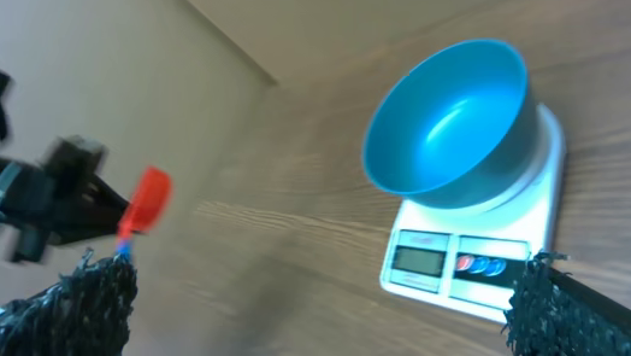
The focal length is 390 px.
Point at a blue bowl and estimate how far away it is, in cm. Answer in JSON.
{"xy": [450, 138], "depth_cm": 41.1}
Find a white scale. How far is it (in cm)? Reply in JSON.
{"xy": [459, 251], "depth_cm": 34.7}
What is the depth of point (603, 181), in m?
0.314
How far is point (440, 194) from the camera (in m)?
0.309
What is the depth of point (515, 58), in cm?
31.7
